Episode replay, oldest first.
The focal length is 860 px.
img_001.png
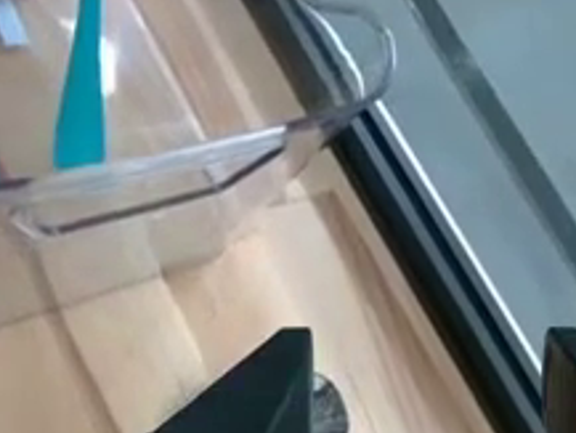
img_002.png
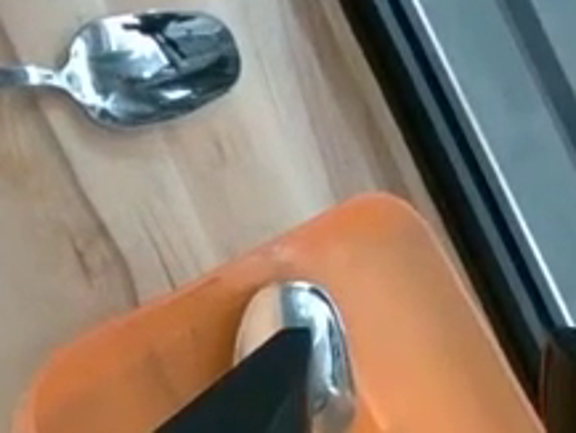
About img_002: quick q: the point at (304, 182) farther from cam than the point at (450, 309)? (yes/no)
yes
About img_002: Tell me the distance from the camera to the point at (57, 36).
About 299 millimeters from the camera.
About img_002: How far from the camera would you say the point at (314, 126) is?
Close to 332 millimeters.
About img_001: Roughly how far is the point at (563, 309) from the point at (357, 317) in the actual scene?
Looks like 1326 millimeters.
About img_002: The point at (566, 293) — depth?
It's about 1496 millimeters away.
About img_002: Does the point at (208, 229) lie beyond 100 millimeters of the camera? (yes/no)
yes
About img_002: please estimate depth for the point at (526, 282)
330 millimeters, roughly.
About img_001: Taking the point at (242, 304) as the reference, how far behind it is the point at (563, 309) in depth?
Depth difference is 1243 millimeters.
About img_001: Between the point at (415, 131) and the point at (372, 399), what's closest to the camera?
The nearer one is the point at (372, 399).
